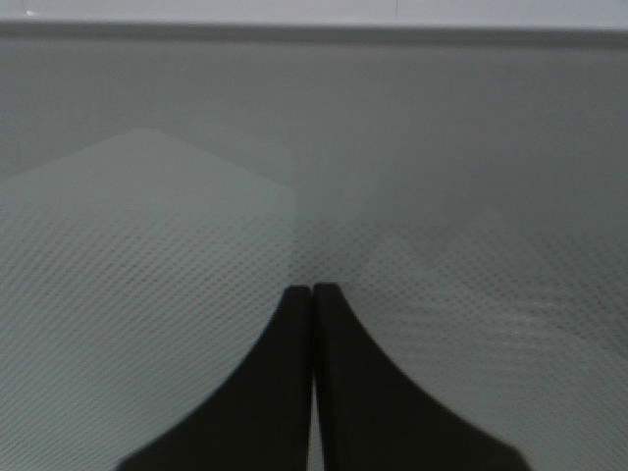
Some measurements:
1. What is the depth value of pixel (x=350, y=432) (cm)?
Roughly 6.3 centimetres.
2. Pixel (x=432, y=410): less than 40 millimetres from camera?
No
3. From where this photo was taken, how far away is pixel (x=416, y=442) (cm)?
About 6.0 centimetres.
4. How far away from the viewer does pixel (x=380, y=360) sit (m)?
It's about 0.084 metres away.
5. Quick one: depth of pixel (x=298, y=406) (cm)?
The camera is 7.0 centimetres from pixel (x=298, y=406).
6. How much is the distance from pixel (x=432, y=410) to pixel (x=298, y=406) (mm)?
Best guess: 19 millimetres.
